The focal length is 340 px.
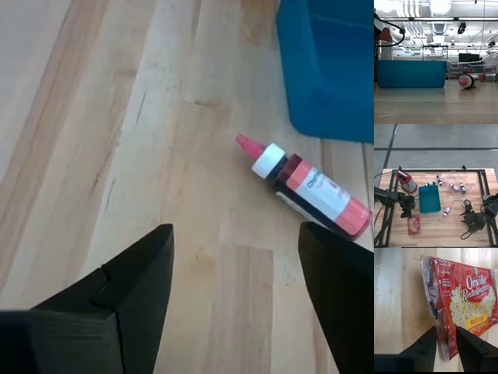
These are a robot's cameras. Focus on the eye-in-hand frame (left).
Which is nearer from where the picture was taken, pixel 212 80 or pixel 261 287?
pixel 261 287

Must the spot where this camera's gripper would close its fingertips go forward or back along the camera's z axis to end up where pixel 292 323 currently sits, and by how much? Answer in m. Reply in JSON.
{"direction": "forward", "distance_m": 0.124}

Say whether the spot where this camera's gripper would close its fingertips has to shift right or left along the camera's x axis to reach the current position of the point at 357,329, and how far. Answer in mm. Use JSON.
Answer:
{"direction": "right", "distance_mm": 18}

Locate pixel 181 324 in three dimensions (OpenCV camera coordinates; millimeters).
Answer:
(-3, 90, 222)

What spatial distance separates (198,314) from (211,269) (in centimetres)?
3.1

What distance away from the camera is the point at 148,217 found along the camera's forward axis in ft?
0.82

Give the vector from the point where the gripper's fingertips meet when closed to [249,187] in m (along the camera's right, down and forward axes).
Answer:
(0.032, -0.018, 0.165)

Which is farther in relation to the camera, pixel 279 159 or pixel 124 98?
pixel 124 98

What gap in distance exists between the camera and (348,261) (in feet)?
0.24

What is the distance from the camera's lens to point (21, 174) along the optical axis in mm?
250

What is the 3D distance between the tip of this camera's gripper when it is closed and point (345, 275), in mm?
38

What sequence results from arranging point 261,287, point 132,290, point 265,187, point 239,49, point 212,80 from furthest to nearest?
point 239,49
point 212,80
point 265,187
point 261,287
point 132,290

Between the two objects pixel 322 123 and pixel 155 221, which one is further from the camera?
pixel 322 123

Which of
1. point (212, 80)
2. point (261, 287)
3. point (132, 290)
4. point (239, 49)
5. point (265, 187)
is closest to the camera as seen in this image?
point (132, 290)

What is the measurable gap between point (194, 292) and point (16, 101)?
0.20 meters

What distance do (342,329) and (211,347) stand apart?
6.27 inches

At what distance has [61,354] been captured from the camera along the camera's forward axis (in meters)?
0.04

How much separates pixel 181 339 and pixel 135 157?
136mm

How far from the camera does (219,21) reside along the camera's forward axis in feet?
1.16

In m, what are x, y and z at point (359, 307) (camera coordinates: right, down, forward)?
(0.037, 0.026, 0.070)

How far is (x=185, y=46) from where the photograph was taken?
0.33 metres

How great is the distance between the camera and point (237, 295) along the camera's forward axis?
0.772ft

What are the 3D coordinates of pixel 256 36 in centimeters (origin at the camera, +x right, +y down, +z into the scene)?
(7.4, -15.9, 35.1)

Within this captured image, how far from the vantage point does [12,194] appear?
0.797 feet

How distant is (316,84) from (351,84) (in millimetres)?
122

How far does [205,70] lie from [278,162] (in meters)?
0.12

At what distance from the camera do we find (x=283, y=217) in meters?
0.27
